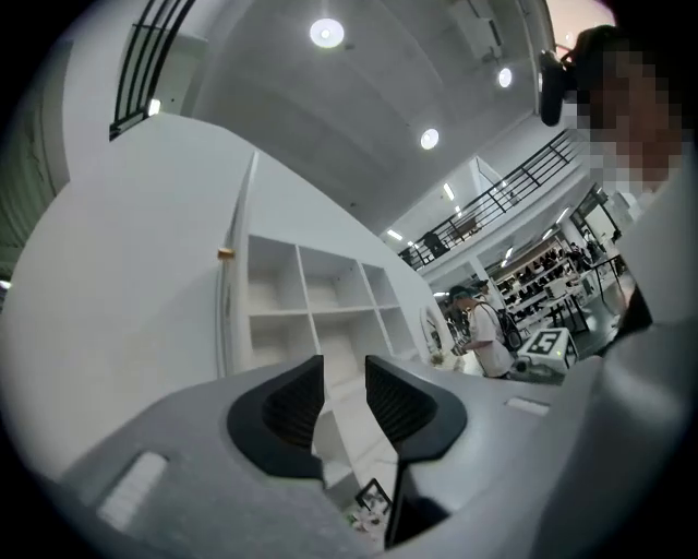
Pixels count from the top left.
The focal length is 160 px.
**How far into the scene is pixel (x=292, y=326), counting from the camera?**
24.9 inches

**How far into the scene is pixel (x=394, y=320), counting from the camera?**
42.2 inches

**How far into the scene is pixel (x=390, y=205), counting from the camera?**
214.1 inches

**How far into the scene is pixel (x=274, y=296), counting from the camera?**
29.5 inches

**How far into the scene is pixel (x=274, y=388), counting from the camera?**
2.4 inches

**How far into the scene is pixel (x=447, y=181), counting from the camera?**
178.5 inches

